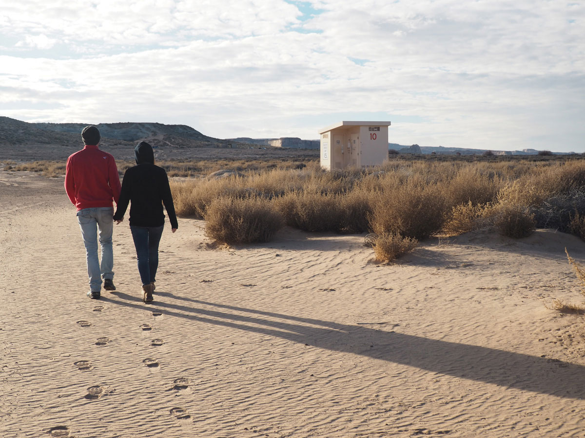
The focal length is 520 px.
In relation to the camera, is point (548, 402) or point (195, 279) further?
point (195, 279)

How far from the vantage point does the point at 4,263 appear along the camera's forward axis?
8.45 metres

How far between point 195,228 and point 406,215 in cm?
547

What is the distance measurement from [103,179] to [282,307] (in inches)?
106

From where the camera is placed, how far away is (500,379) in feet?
13.4

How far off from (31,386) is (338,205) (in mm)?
8572

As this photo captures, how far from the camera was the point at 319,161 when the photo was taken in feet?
122

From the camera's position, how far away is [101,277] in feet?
23.3

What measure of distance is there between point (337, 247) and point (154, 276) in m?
3.97

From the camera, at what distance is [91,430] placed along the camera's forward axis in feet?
10.8

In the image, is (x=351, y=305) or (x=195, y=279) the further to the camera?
(x=195, y=279)

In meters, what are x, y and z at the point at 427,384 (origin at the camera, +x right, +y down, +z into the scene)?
(1.05, 1.29, 4.03)

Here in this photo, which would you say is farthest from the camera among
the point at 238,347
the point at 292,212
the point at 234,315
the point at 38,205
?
the point at 38,205

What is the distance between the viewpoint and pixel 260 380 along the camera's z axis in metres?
4.11

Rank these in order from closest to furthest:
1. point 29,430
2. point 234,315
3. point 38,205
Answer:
point 29,430 < point 234,315 < point 38,205

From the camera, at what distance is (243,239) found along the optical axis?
10.3 meters

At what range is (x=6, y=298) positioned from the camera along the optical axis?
637cm

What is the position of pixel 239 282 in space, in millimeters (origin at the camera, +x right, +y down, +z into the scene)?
(-778, 928, 7512)

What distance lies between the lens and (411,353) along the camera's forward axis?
4.68 meters

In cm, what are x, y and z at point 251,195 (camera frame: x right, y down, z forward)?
(-100, -58, 1264)

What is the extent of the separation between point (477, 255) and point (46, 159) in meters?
54.9

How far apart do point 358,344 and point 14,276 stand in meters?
5.40

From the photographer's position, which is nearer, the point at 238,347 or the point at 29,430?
the point at 29,430
